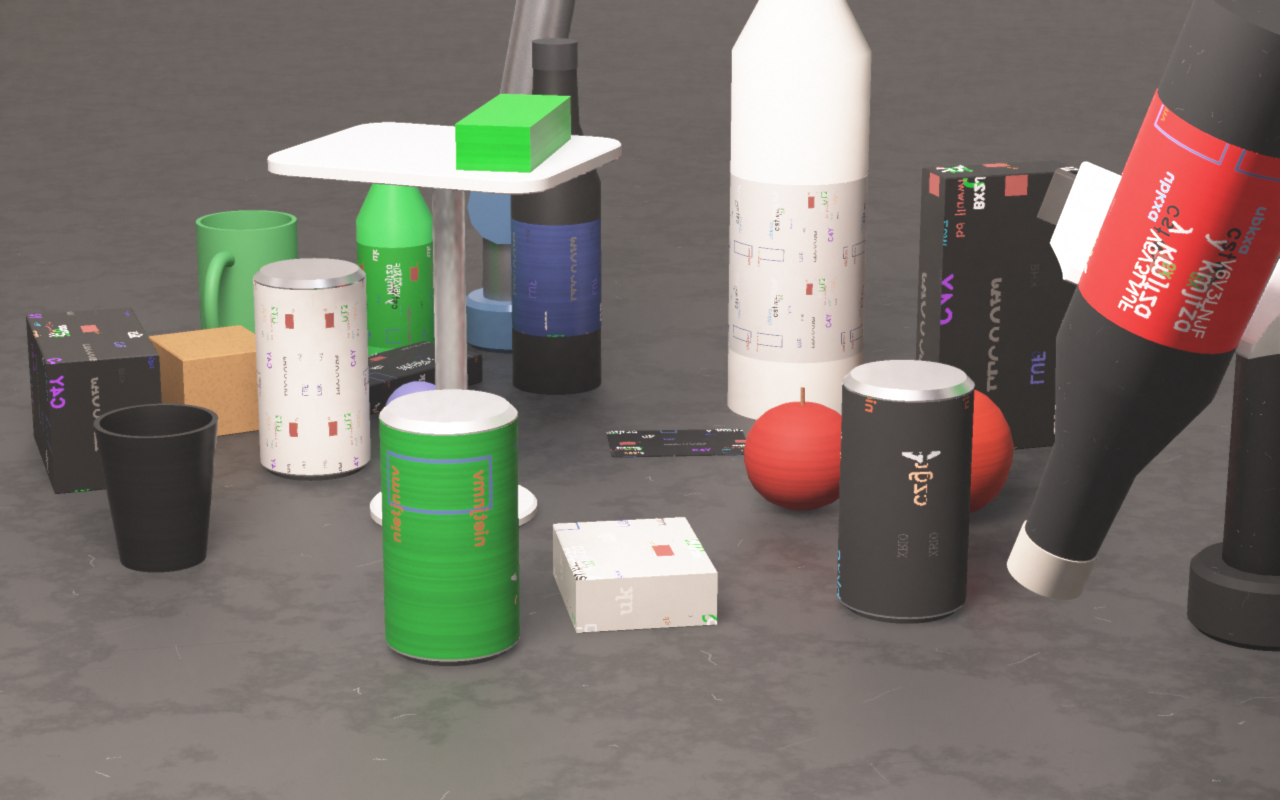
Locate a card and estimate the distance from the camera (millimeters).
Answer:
(676, 443), 1561 millimeters

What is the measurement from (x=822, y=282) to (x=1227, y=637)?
17.14 inches

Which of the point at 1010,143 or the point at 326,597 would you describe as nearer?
the point at 326,597

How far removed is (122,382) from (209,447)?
0.15 metres

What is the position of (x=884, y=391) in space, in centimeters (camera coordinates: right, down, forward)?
(12.0, -0.4, 123.3)

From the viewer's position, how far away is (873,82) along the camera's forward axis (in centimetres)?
299.2

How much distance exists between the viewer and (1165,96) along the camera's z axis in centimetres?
84.8

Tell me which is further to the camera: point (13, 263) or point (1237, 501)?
point (13, 263)

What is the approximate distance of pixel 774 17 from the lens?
5.101 feet

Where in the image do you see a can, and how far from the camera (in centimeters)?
(905,490), 124.1 centimeters

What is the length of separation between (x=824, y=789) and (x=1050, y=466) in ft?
0.73

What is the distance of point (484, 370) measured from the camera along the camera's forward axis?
1.73 meters

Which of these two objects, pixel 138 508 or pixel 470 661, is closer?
pixel 470 661

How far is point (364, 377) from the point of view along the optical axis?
1.49 meters

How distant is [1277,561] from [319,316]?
1.847 ft

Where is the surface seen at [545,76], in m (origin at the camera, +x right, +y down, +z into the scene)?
(-0.061, -0.210, 1.628)

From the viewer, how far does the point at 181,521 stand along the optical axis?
52.24 inches

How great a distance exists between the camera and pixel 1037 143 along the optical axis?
2.60 meters

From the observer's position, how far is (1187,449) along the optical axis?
5.101ft
